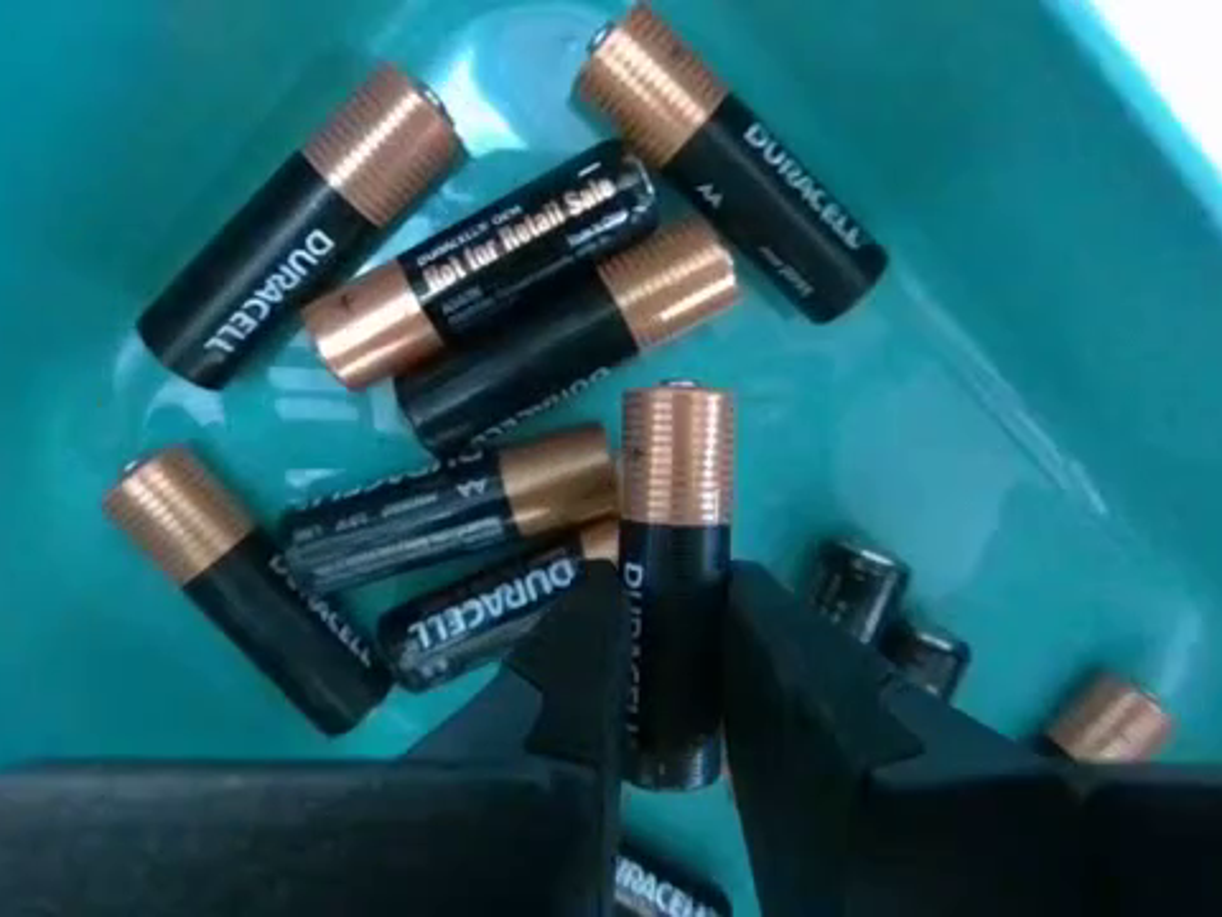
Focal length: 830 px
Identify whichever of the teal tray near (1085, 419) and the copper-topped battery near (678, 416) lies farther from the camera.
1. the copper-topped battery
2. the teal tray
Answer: 2
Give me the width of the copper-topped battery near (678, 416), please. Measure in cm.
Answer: 1.3 cm
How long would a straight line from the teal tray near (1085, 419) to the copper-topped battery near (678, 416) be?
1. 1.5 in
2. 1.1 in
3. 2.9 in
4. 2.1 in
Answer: 3
